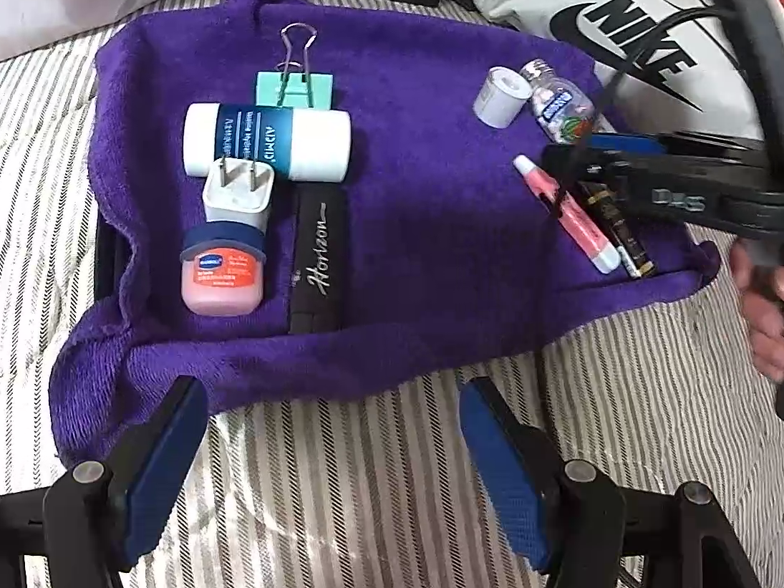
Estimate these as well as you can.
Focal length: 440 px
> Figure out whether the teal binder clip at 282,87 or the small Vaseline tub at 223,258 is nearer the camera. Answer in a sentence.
Weighing the small Vaseline tub at 223,258 against the teal binder clip at 282,87 for camera distance, the nearer is the small Vaseline tub.
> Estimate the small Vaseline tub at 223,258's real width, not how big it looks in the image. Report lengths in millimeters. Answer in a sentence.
The breadth of the small Vaseline tub at 223,258 is about 33 mm.
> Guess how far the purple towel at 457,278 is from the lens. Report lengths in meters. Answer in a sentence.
The z-distance from the camera to the purple towel at 457,278 is 0.209 m.
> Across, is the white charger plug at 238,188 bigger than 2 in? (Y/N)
N
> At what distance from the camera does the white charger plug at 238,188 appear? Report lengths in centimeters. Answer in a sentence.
The depth of the white charger plug at 238,188 is 17.8 cm.
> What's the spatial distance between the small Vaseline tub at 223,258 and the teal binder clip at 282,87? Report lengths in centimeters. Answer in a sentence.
Going straight from the small Vaseline tub at 223,258 to the teal binder clip at 282,87 covers 10.8 cm.
